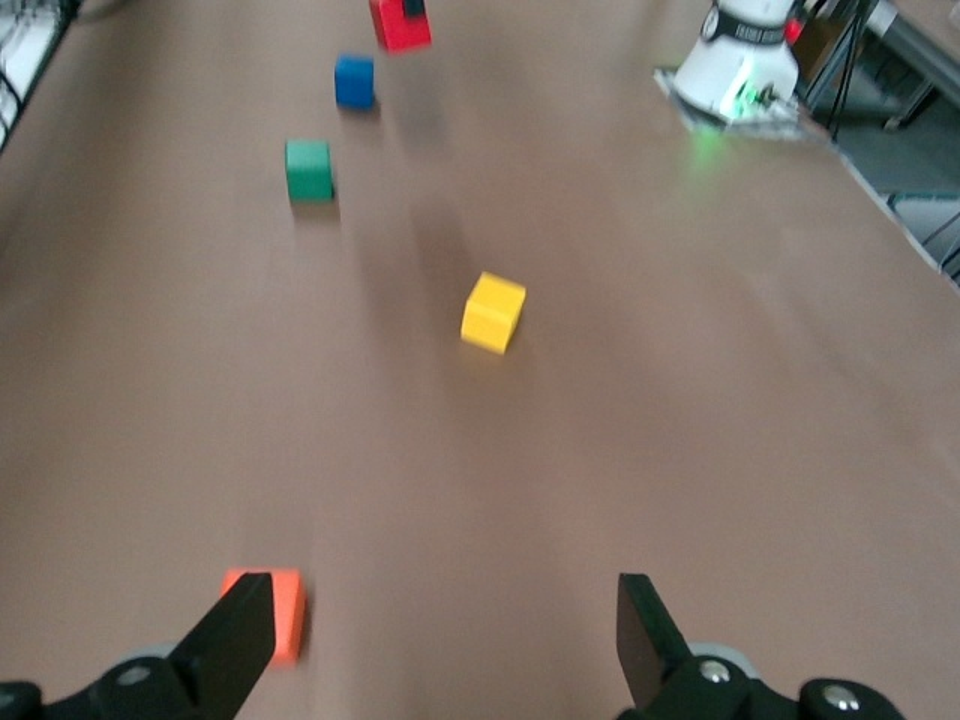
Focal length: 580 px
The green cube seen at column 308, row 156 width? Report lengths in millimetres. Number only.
51

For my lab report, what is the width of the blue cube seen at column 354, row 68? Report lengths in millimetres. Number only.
52

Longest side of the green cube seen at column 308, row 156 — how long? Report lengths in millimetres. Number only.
71

